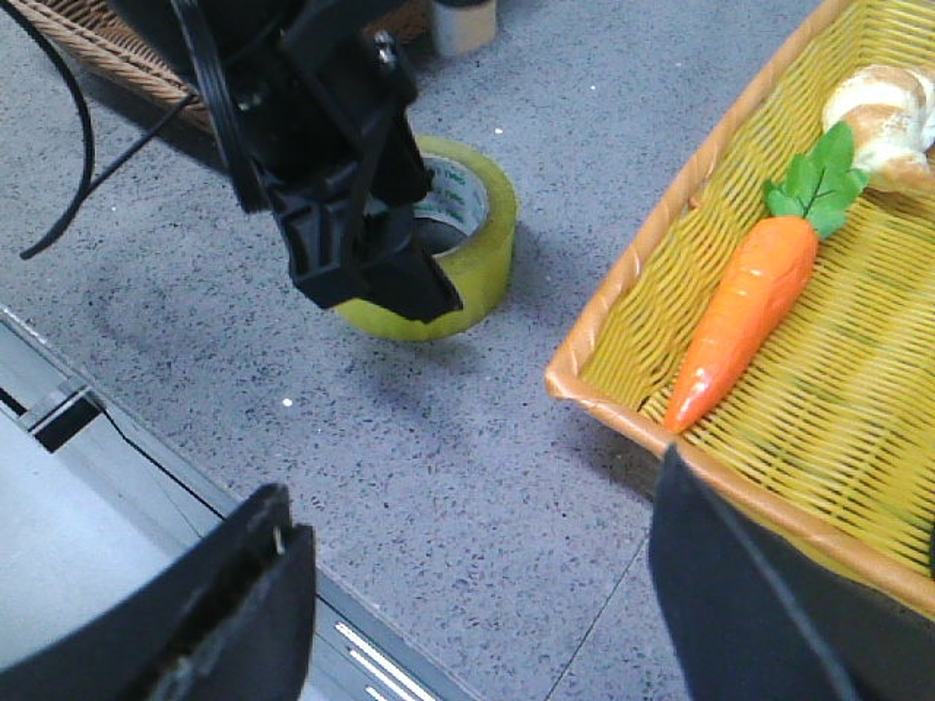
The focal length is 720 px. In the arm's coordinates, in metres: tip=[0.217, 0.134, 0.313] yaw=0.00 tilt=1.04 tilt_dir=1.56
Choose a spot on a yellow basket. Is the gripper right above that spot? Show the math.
Yellow basket: at (820, 446)
Spot straight below the gripper: below the picture
Offset right in the picture ≈ 0.165 m
Offset up in the picture ≈ 0.124 m
Picture right, in the arm's axes = (cos(yaw), sin(yaw)) = (cos(0.00), sin(0.00)) = (1.000, 0.000)
Picture up, in the arm's axes = (-sin(yaw), cos(yaw)) = (0.000, 1.000)
Move = offset right · picture right + offset up · picture up = 0.165 · (1.000, 0.000) + 0.124 · (0.000, 1.000) = (0.165, 0.124) m
New position = tip + move = (0.217, 0.134) + (0.165, 0.124) = (0.382, 0.258) m
Length of the move = √(0.165² + 0.124²) = 0.206 m
Lined up (within 0.02 m)? 0.206 ≥ 0.02, so no
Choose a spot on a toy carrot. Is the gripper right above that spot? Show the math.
Toy carrot: at (767, 270)
Spot straight below the gripper: below the picture
Offset right in the picture ≈ 0.149 m
Offset up in the picture ≈ 0.201 m
Picture right, in the arm's axes = (cos(yaw), sin(yaw)) = (cos(0.00), sin(0.00)) = (1.000, 0.000)
Picture up, in the arm's axes = (-sin(yaw), cos(yaw)) = (0.000, 1.000)
Move = offset right · picture right + offset up · picture up = 0.149 · (1.000, 0.000) + 0.201 · (0.000, 1.000) = (0.149, 0.201) m
New position = tip + move = (0.217, 0.134) + (0.149, 0.201) = (0.366, 0.335) m
Length of the move = √(0.149² + 0.201²) = 0.250 m
Lined up (within 0.02 m)? 0.250 ≥ 0.02, so no
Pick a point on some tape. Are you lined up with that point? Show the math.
Tape: at (472, 197)
Spot straight below the gripper: below the picture
Offset right in the picture ≈ 0.004 m
Offset up in the picture ≈ 0.262 m
Picture right, in the arm's axes = (cos(yaw), sin(yaw)) = (cos(0.00), sin(0.00)) = (1.000, 0.000)
Picture up, in the arm's axes = (-sin(yaw), cos(yaw)) = (0.000, 1.000)
Move = offset right · picture right + offset up · picture up = 0.004 · (1.000, 0.000) + 0.262 · (0.000, 1.000) = (0.004, 0.262) m
New position = tip + move = (0.217, 0.134) + (0.004, 0.262) = (0.221, 0.396) m
Length of the move = √(0.004² + 0.262²) = 0.262 m
Lined up (within 0.02 m)? 0.262 ≥ 0.02, so no
